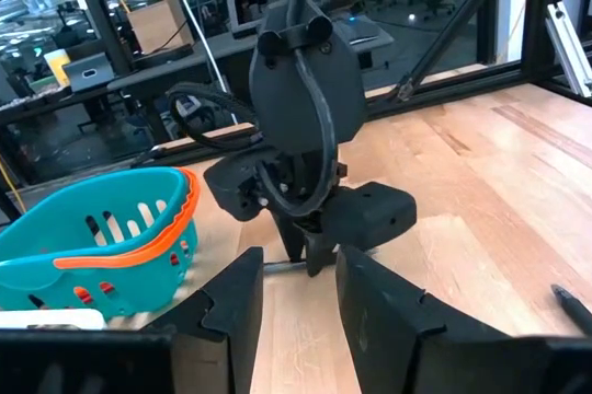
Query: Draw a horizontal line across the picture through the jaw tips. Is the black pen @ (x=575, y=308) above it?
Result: no
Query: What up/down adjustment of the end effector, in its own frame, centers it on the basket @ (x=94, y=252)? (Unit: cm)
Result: down 8.3 cm
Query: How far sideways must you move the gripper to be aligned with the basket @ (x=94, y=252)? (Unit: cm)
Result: left 15.3 cm
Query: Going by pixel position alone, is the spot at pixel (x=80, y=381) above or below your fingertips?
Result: below
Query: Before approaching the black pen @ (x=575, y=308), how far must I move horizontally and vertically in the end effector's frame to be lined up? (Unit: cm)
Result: right 19.4 cm, down 9.3 cm
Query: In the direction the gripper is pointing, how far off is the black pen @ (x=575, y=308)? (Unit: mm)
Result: around 101 mm
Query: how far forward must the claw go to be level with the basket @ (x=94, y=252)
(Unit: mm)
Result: around 160 mm
